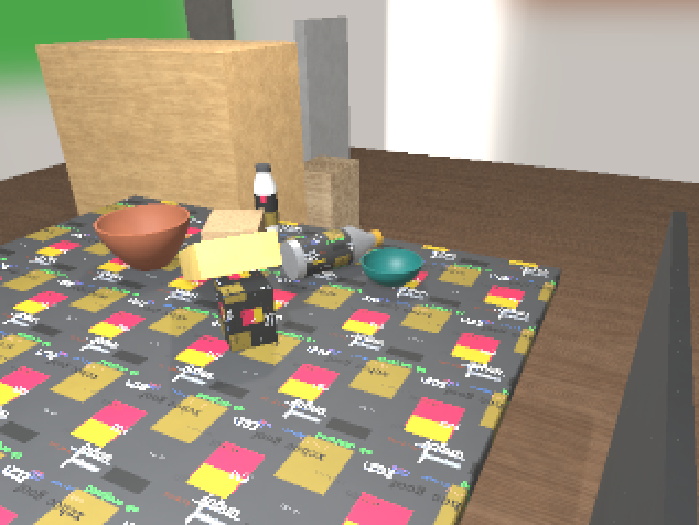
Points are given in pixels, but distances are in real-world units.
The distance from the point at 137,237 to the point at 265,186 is 11.2 inches.
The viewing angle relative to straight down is 66 degrees.
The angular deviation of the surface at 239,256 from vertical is 24 degrees.
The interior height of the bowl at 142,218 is 3.3 inches.
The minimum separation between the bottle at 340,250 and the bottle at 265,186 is 7.0 inches.
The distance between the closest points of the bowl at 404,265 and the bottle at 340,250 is 0.8 inches.
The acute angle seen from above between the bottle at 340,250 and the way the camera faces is 58 degrees.
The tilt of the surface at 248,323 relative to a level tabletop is 90 degrees.
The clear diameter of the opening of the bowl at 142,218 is 6.0 inches.
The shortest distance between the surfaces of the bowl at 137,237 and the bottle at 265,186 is 5.8 inches.
